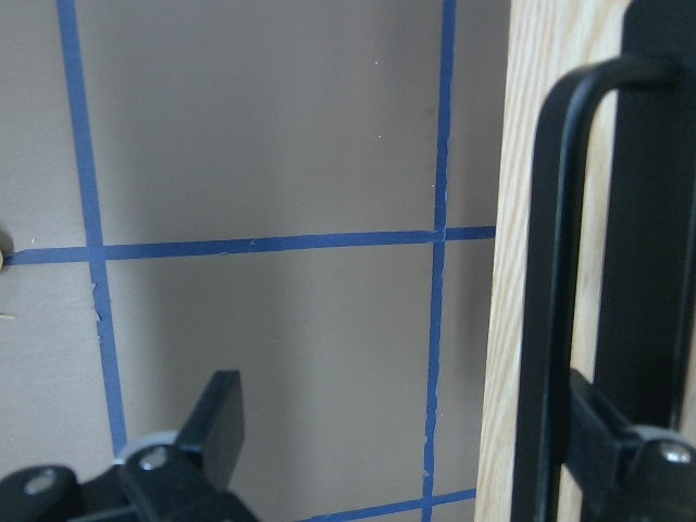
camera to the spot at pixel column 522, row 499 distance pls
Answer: ~13.6 cm
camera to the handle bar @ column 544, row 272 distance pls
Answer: ~12.4 cm
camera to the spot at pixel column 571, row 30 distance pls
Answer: ~16.5 cm
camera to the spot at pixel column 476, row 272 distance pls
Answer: ~39.5 cm
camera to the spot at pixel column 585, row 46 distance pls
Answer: ~16.0 cm
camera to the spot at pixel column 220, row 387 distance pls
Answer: ~13.0 cm
